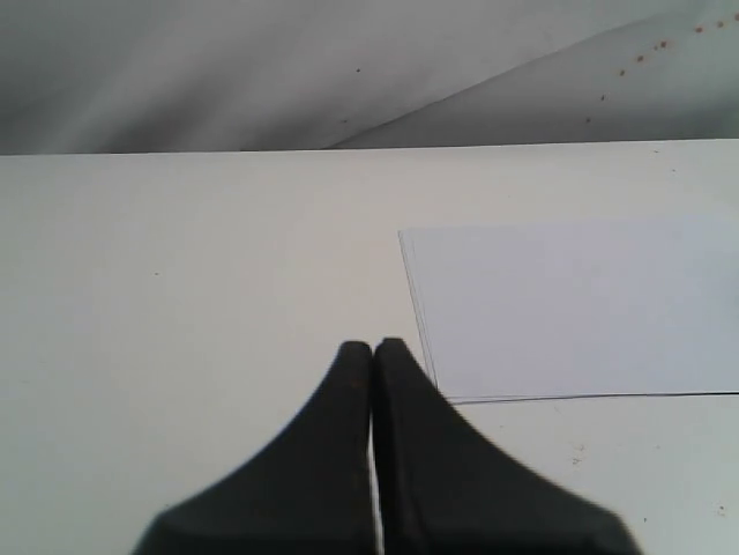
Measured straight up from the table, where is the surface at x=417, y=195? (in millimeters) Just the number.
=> 0
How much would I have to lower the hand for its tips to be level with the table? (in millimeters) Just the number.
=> 181
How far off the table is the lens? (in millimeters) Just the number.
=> 275
